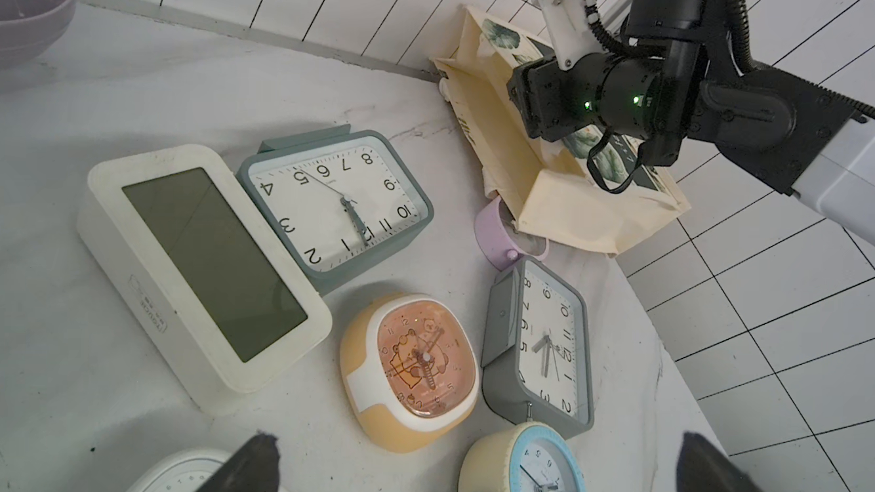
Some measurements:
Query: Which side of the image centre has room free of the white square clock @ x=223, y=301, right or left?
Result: Right
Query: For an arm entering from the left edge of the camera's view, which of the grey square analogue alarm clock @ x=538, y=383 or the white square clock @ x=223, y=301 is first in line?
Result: The white square clock
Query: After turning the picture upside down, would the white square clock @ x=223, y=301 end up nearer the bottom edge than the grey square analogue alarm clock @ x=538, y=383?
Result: Yes
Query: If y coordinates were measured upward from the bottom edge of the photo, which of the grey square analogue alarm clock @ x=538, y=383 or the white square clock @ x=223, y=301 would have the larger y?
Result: The white square clock
